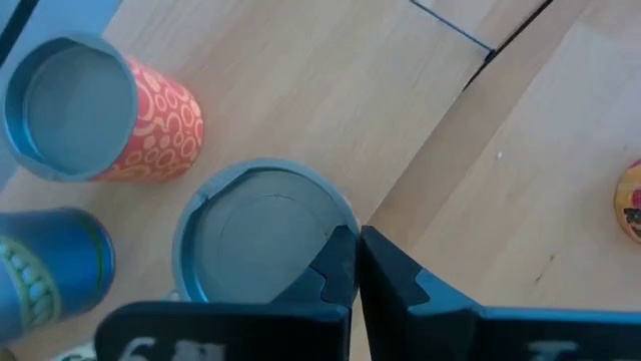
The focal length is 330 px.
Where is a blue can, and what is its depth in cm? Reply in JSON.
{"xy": [56, 250], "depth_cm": 16.1}
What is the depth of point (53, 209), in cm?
18.8
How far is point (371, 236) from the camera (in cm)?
9.6
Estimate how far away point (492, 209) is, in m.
0.208
